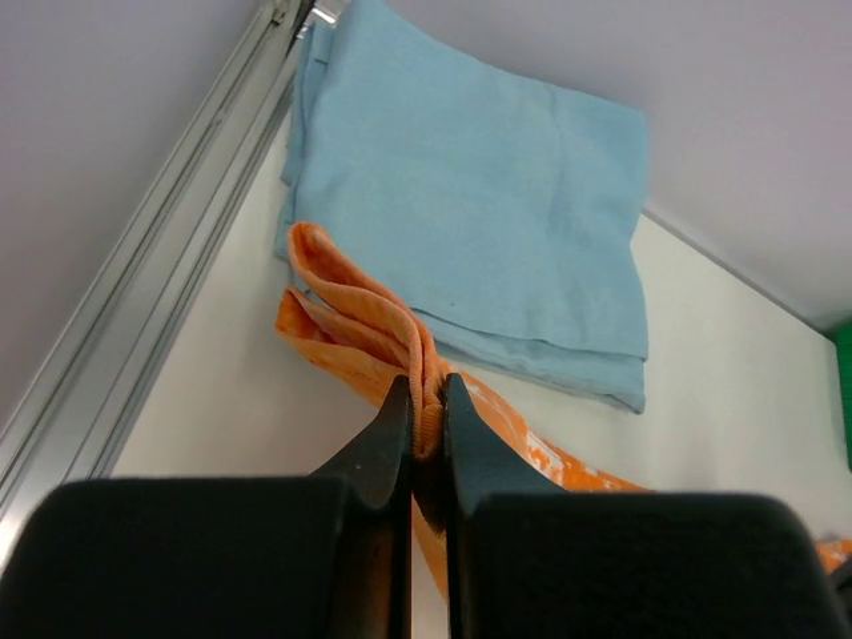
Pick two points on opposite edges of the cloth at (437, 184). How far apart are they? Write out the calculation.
Actual size ≈ 32.6 cm
Edges: (292, 122), (636, 270)
Size in pixels = √((636 - 292)² + (270 - 122)²) = 374 px
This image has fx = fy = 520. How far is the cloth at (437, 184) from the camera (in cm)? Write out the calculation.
Depth = focal length × actual size / size in pixels = 520 × 32.6 / 374 = 45.3 cm
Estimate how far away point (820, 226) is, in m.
0.599
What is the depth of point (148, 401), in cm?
28.3
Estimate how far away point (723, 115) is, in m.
0.500
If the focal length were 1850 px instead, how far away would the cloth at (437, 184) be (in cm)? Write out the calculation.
Depth = focal length × actual size / size in pixels = 1850 × 32.6 / 374 = 161.3 cm
